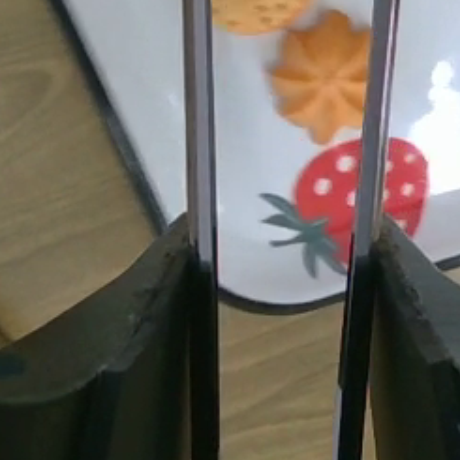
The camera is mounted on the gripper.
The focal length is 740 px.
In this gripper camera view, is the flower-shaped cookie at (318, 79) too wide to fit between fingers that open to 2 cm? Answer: Yes.
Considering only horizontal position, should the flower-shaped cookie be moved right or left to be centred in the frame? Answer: Left.
